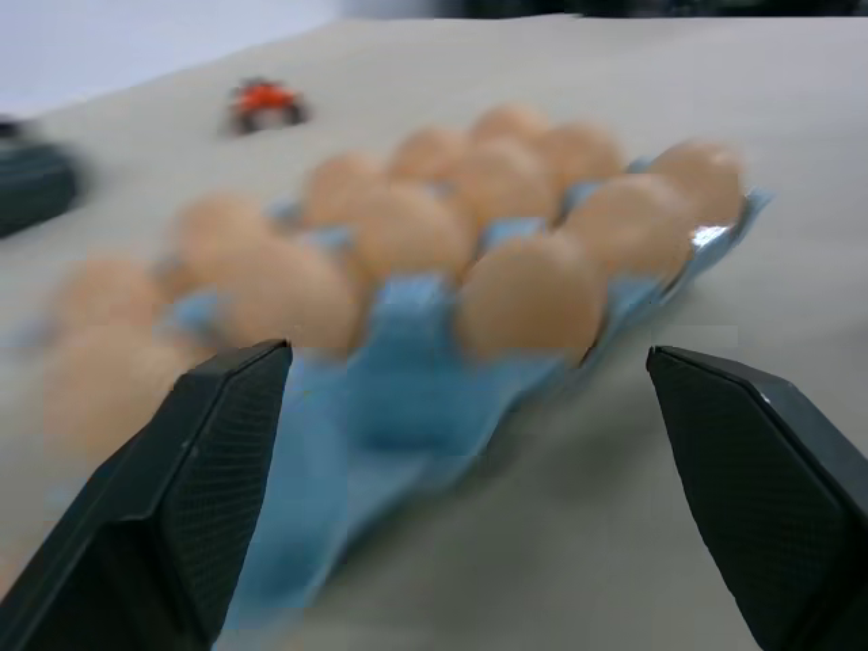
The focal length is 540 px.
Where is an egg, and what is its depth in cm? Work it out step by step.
Location: (532, 297)
Edges: (460, 295), (604, 297)
Span in the image = sqrt((604 - 460)**2 + (297 - 295)**2) = 144 px
Real span ~ 3.8 cm
Distance = focal length * real span / span in the image = 540 * 3.8 / 144 = 14.2 cm
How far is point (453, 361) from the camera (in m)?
0.137
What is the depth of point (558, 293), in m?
0.132
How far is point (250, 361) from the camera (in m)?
0.084
